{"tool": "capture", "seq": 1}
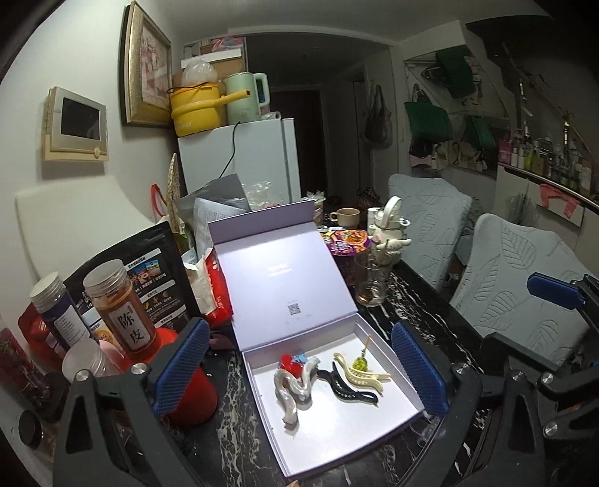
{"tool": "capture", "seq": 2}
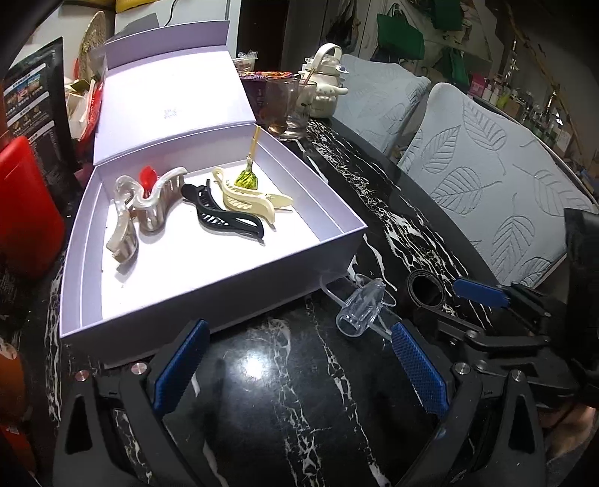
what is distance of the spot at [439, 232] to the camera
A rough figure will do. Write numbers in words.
Two hundred sixty-five millimetres.

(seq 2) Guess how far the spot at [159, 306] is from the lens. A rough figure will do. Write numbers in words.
One hundred three millimetres.

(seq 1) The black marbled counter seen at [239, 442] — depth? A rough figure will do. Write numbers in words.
Two hundred fifty millimetres.

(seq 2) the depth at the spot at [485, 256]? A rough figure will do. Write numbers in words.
Three hundred twenty-nine millimetres.

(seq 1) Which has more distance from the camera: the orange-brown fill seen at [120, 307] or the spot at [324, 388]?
The spot at [324, 388].

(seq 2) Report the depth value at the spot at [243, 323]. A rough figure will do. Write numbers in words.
One hundred sixty-two millimetres.

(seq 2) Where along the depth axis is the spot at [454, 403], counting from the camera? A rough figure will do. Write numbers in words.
Forty-eight millimetres.

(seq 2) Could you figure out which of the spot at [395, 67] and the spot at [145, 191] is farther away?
The spot at [395, 67].

